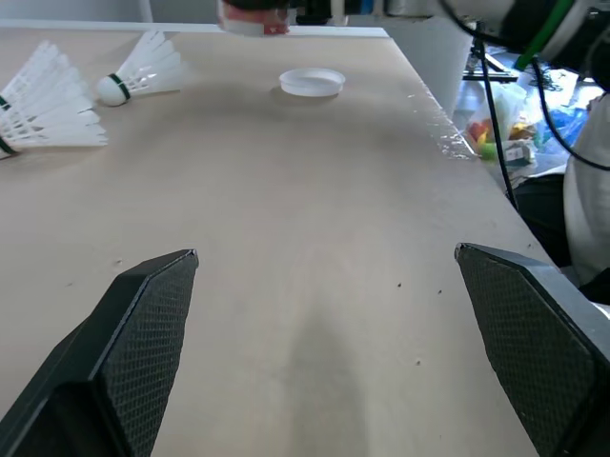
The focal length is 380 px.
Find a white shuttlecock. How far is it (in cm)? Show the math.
Position in the image: (151, 70)
Opposite edges: (109, 74), (180, 56)
Apparent span = sqrt((180 - 109)^2 + (74 - 56)^2) = 73 px
Actual span: about 7.0 cm
Distance = focal length * actual span / apparent span = 380 * 7.0 / 73 = 36.4 cm
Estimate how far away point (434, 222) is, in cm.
20.7
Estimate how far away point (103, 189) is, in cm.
22.7
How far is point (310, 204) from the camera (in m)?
0.22
